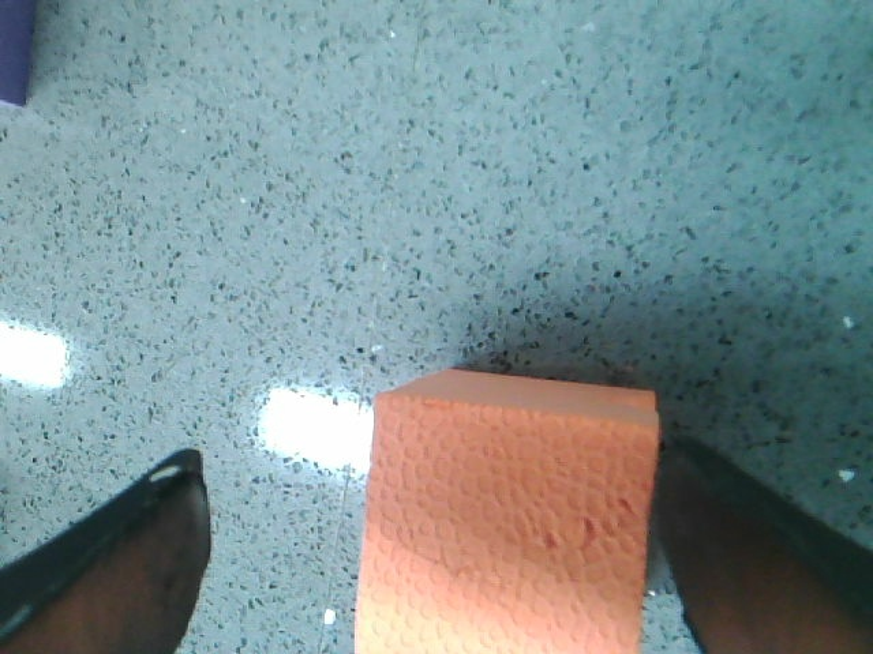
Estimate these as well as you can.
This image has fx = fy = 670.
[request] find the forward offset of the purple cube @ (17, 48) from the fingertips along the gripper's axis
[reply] 144 millimetres or so.
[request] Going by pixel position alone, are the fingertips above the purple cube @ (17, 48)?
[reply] No.
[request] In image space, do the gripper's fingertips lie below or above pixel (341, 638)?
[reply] The gripper's fingertips appear above pixel (341, 638) in the photo.
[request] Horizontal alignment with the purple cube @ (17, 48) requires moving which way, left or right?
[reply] I'm going with left.
